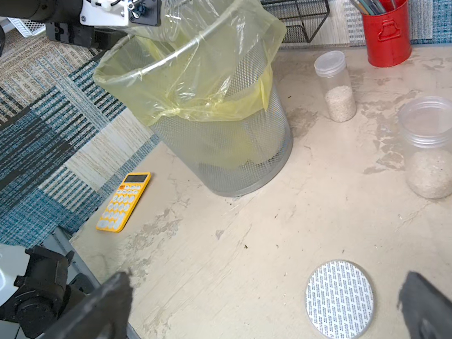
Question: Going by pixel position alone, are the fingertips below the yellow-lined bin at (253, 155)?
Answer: yes

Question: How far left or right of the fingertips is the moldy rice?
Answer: right 20.4 cm

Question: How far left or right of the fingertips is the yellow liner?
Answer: left 9.3 cm

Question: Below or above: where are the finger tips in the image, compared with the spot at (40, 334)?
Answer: above

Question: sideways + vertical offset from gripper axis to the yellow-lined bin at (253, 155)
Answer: left 2.7 cm, then down 15.4 cm

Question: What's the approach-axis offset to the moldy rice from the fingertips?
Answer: 23.0 cm

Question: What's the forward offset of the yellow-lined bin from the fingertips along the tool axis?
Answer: 34.9 cm

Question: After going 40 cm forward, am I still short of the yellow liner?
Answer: no

